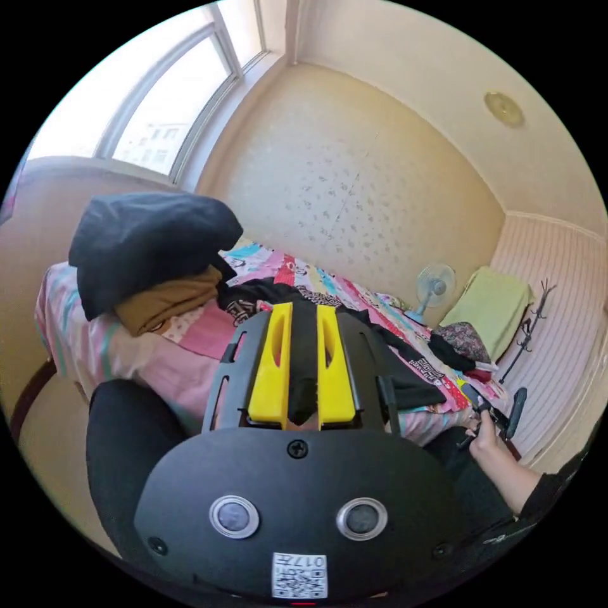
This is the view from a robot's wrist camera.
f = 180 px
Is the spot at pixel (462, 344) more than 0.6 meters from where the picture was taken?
yes
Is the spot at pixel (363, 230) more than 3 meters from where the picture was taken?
no
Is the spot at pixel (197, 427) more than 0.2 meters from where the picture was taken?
yes
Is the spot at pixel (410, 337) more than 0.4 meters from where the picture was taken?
yes
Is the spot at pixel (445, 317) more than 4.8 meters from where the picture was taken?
no
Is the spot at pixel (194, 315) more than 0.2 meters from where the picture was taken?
yes
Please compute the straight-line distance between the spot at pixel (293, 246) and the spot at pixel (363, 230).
0.777 meters
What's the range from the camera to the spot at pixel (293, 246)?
1.819 meters
